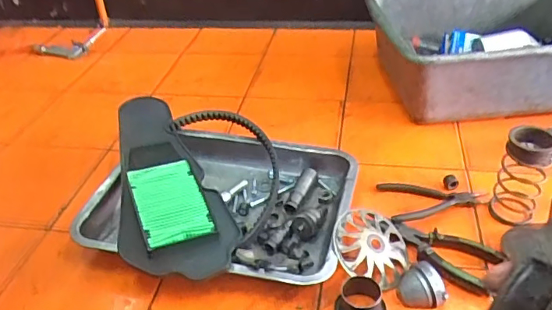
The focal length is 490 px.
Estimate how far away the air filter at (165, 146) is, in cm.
69.6
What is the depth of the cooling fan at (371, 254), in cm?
62.2
